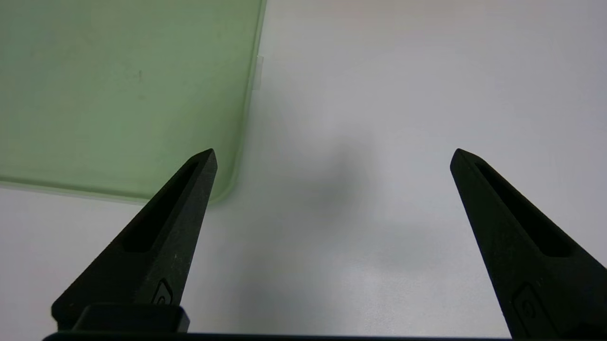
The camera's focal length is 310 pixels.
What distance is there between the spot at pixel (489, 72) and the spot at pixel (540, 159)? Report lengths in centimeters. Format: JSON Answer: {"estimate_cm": 8.4}
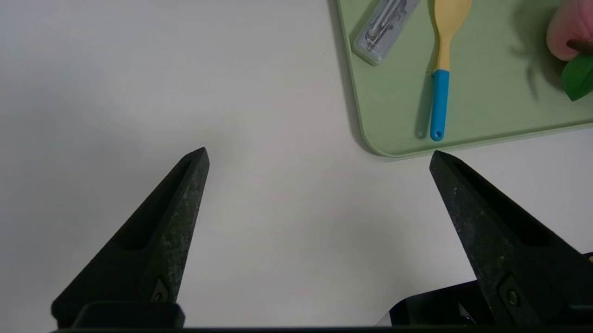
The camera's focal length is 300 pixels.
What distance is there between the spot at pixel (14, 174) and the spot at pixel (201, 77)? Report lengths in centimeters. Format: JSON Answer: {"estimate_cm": 18.3}
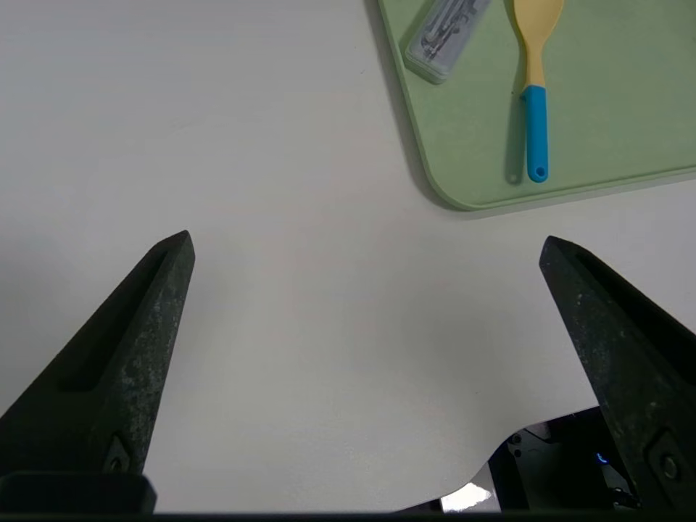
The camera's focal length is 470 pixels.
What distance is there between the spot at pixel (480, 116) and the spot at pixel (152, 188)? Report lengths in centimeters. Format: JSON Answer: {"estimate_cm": 23.1}
